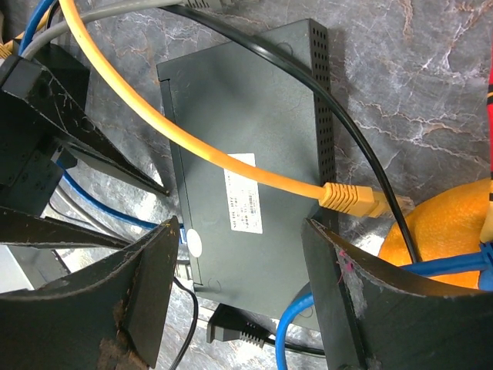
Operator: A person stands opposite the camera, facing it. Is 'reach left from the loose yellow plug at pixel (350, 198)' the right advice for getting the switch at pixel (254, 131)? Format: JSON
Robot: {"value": "no"}
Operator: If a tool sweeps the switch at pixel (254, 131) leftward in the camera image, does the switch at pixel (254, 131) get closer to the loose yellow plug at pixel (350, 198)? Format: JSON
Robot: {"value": "no"}
